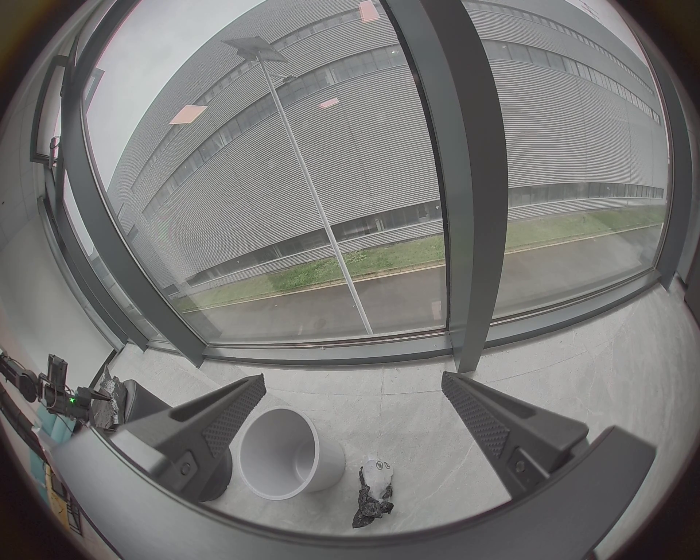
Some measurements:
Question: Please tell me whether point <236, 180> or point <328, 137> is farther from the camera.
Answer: point <236, 180>

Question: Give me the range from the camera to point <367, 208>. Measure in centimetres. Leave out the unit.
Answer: 44.6

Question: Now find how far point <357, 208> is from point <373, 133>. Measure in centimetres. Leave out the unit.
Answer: 17.7

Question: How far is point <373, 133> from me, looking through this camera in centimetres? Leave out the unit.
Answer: 34.4

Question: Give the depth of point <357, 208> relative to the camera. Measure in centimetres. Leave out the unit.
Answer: 45.0

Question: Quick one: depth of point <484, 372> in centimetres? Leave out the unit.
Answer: 49.5

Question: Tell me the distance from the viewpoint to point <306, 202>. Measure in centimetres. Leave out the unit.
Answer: 45.8

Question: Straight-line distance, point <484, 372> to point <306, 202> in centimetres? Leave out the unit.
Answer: 74.8

